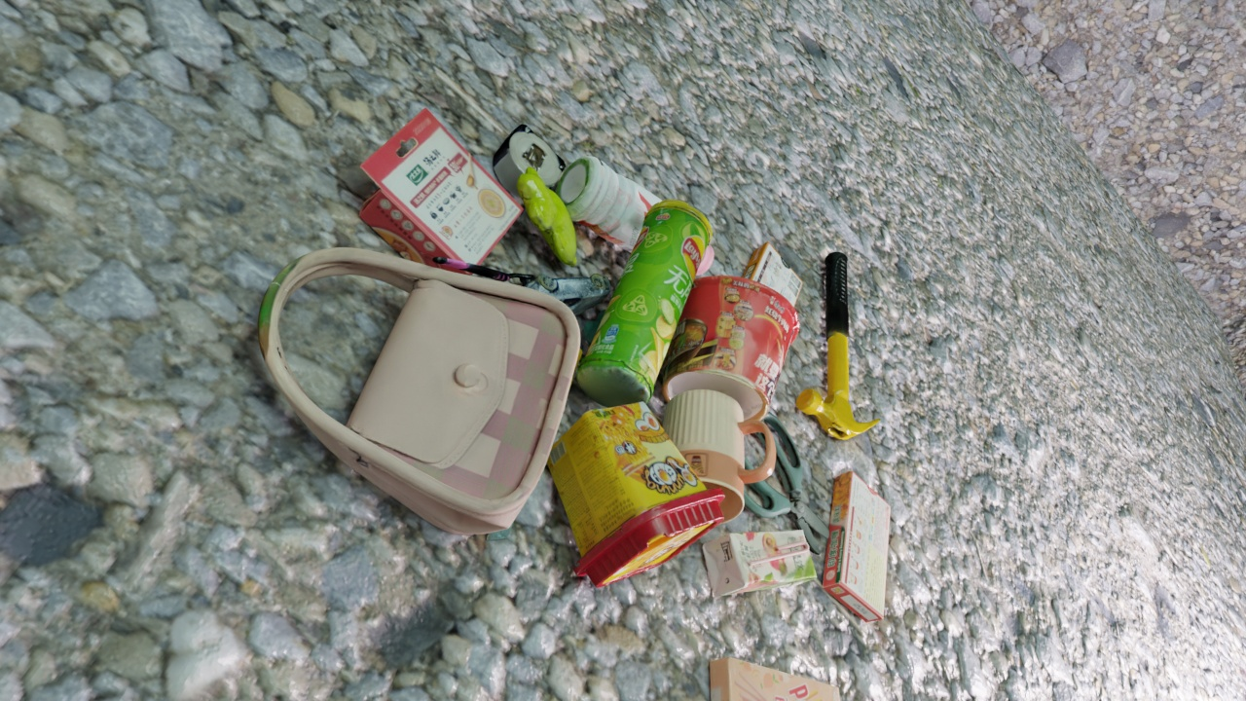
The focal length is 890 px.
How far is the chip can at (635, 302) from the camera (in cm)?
85.0
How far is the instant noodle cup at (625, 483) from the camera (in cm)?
75.8
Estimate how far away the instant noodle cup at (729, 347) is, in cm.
90.9
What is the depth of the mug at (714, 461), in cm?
84.6
